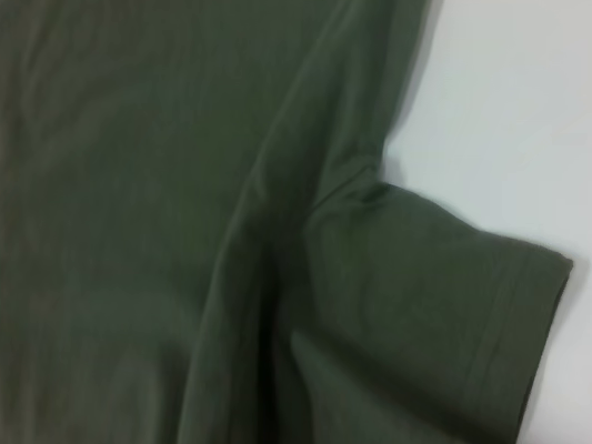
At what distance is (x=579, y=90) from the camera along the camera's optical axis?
0.253m

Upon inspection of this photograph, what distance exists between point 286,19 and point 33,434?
8.86 inches

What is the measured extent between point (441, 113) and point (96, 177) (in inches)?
7.00

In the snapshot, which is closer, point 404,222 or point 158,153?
point 404,222

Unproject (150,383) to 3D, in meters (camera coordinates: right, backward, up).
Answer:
(-0.060, -0.277, -0.066)

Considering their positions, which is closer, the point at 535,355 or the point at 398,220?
the point at 535,355

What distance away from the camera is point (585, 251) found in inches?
8.96

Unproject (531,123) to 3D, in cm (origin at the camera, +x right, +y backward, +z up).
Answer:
(8.9, -25.6, 3.7)

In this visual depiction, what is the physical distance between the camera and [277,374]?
25.3 centimetres

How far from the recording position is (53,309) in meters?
0.320

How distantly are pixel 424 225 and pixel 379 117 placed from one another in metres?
0.057

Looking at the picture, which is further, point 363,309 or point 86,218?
point 86,218

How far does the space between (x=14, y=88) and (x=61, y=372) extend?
199 millimetres

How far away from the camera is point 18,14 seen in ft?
1.478

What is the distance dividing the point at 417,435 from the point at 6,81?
0.337 m

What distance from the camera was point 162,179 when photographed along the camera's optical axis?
1.066ft

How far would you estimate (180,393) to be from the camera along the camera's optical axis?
268mm

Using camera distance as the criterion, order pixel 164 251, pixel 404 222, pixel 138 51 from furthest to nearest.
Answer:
pixel 138 51
pixel 164 251
pixel 404 222

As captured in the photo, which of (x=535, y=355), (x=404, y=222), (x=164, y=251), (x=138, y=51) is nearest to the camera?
(x=535, y=355)

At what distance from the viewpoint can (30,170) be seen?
375 millimetres

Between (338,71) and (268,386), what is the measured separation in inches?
5.61

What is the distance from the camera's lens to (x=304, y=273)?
0.269 metres

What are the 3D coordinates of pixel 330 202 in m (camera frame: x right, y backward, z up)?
(0.014, -0.277, 0.008)
